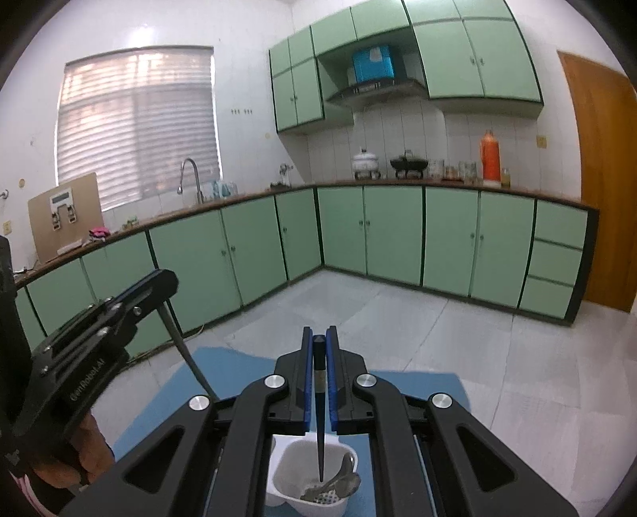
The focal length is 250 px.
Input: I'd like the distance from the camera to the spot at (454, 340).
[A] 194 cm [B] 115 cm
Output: [B]
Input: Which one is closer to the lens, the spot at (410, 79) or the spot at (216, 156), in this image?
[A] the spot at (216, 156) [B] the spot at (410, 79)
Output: [B]
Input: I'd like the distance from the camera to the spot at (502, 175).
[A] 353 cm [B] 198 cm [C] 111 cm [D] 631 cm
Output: [C]
